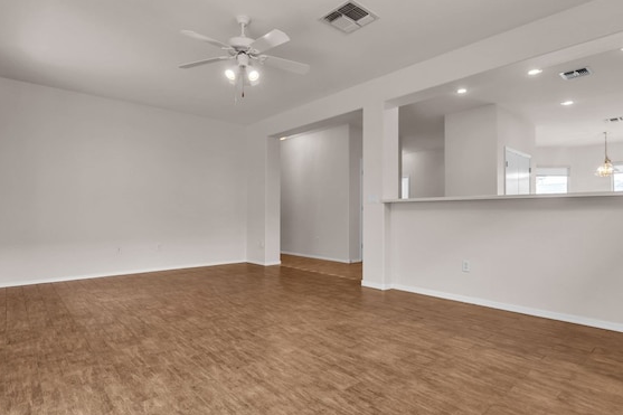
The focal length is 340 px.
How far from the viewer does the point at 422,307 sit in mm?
3457

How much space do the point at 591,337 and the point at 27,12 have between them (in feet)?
17.6

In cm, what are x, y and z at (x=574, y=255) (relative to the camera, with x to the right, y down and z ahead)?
(235, 43, 294)

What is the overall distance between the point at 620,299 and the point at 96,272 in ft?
20.9

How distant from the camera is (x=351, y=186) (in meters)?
6.81

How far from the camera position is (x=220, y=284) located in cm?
461

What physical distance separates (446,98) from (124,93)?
191 inches

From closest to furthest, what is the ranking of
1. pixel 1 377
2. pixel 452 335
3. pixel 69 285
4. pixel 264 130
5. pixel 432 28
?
pixel 1 377 < pixel 452 335 < pixel 432 28 < pixel 69 285 < pixel 264 130

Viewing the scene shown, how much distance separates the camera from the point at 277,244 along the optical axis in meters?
6.51

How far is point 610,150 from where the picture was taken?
27.3ft

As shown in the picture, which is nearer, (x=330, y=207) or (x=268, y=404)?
(x=268, y=404)

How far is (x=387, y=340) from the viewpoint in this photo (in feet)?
8.29

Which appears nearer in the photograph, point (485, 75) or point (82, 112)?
point (485, 75)

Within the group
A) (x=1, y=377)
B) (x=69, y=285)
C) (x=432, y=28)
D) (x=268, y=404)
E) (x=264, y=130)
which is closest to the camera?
(x=268, y=404)

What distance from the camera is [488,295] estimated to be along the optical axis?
137 inches

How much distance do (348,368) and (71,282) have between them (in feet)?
15.0

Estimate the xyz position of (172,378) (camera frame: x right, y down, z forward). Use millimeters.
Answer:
(-817, 1012, 1972)

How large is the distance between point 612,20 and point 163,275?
5.93 m

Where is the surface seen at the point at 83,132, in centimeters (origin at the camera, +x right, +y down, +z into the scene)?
(-342, -112, 517)

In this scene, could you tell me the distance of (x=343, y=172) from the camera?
6.85m

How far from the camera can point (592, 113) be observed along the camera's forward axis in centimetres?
593

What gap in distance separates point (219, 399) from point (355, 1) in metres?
2.97
